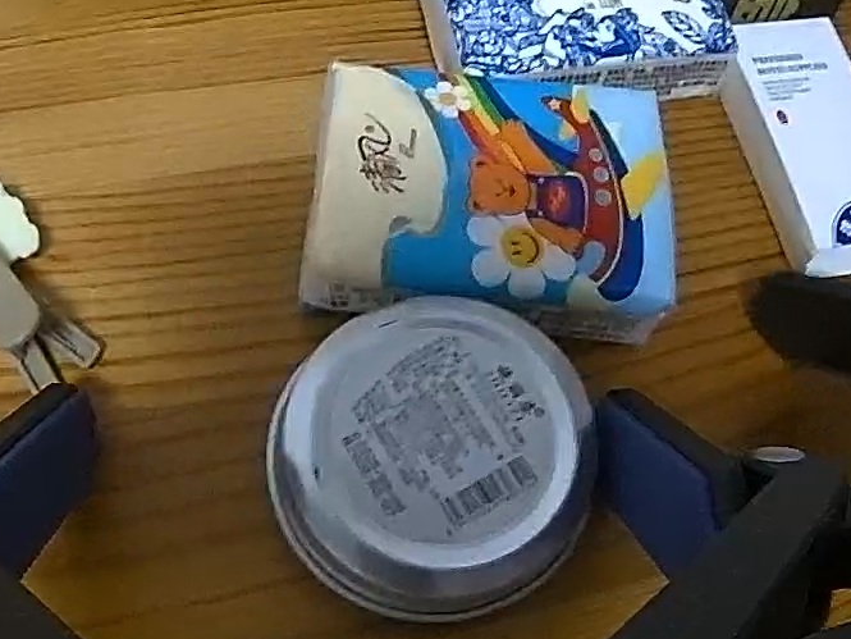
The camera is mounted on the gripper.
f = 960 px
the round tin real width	5 centimeters
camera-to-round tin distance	14 centimeters
